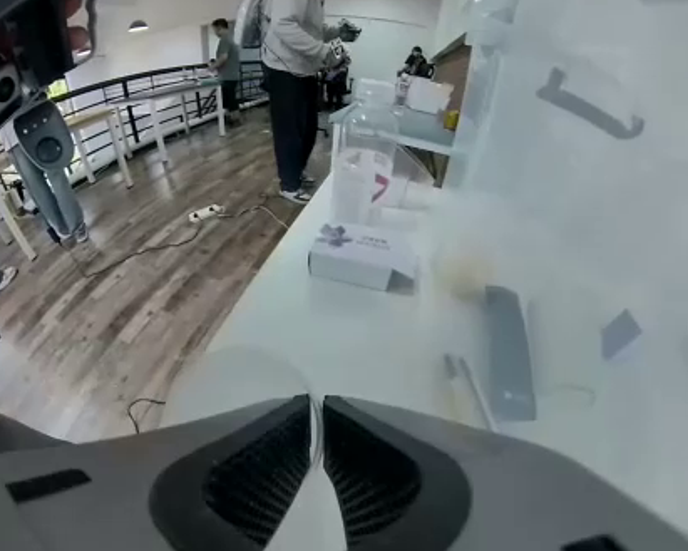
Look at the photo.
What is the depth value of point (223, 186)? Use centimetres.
198.1 cm
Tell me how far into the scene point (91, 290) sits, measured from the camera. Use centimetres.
105.9 cm
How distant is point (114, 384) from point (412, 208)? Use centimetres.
129.3 cm
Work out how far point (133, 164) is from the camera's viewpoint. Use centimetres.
218.9 cm
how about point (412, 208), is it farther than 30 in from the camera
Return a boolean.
false
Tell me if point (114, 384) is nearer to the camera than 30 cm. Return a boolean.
false
